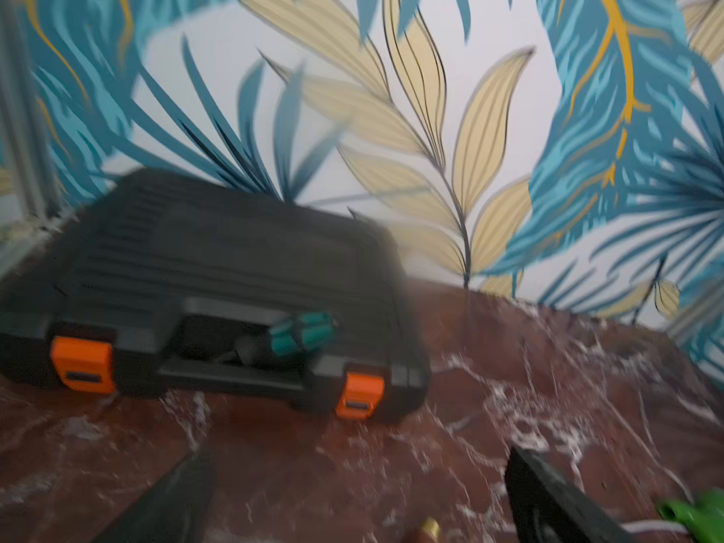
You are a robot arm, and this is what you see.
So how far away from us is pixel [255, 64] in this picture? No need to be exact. 396mm
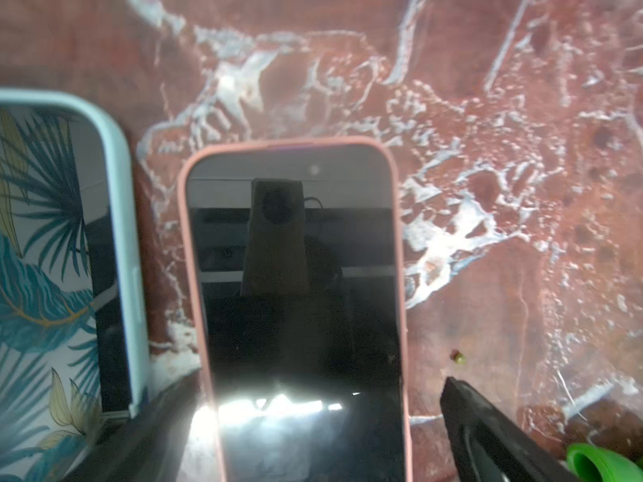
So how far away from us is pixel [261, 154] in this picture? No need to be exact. 98mm
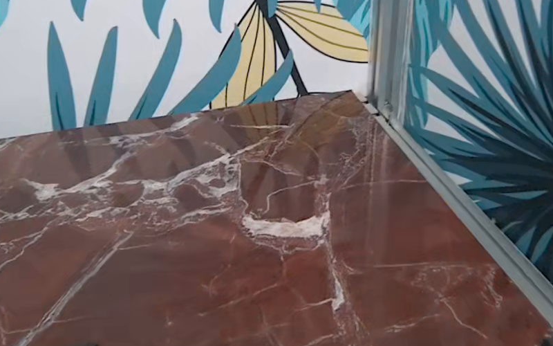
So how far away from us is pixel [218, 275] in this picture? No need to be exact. 322mm
